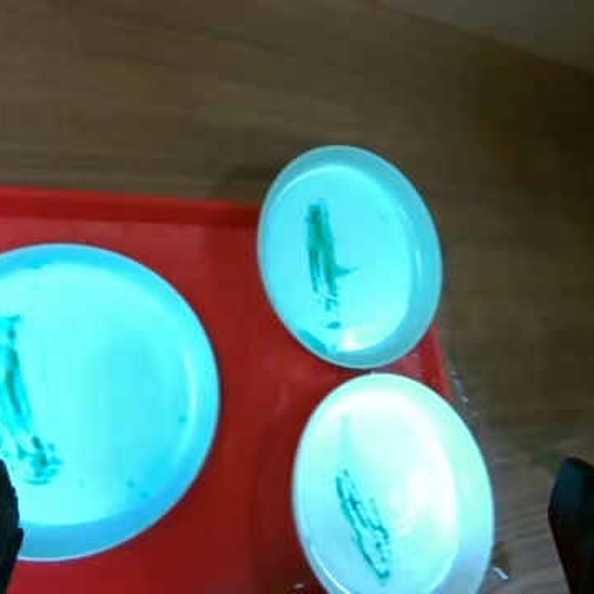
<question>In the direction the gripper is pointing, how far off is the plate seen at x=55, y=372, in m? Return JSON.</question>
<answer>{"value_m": 0.208}</answer>
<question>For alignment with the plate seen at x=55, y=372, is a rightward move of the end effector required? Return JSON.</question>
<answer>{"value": false}</answer>
